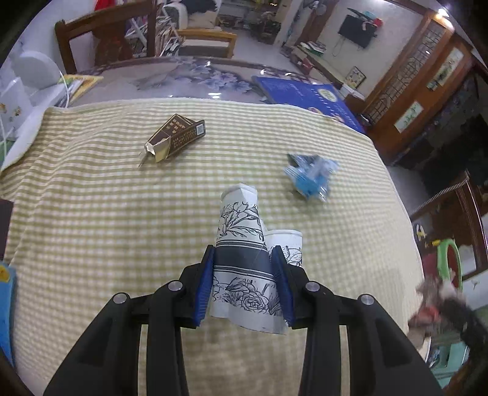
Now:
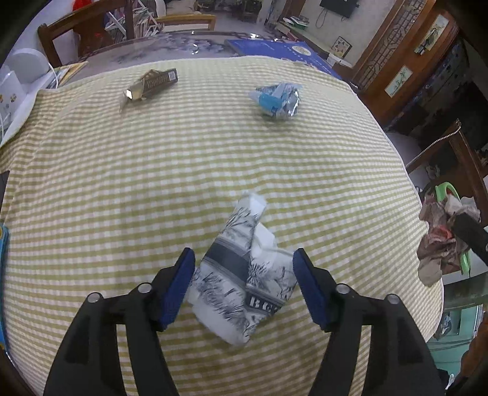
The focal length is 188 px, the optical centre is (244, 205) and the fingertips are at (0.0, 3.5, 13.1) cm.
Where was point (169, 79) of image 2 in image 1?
[196, 133]
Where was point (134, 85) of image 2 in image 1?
[158, 143]
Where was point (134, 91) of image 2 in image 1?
[159, 152]
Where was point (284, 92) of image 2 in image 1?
[321, 174]
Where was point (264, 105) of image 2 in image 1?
[299, 186]
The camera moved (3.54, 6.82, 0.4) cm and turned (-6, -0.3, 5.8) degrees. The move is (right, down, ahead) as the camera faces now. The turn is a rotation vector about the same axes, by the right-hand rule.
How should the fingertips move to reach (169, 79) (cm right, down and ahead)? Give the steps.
In image 1: (196, 133)
Lens distortion: too large to triangulate
Depth ≈ 19.5 cm
Right of the camera ≈ -10.1 cm
Down from the camera ≈ -16.9 cm
Offset = (right, down, depth) - fingertips = (-10.1, -16.9, 19.5) - (0.0, 3.5, 13.1) = (-10.1, -20.4, 6.4) cm
Between the fingers? no
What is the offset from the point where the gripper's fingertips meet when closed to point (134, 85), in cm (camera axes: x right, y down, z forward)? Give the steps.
In image 1: (158, 143)
Lens distortion: too large to triangulate
Depth ≈ 15.4 cm
Right of the camera ≈ -12.6 cm
Down from the camera ≈ -13.7 cm
Offset = (right, down, depth) - fingertips = (-12.6, -13.7, 15.4) - (0.0, 3.5, 13.1) = (-12.6, -17.2, 2.3) cm
Between the fingers? no
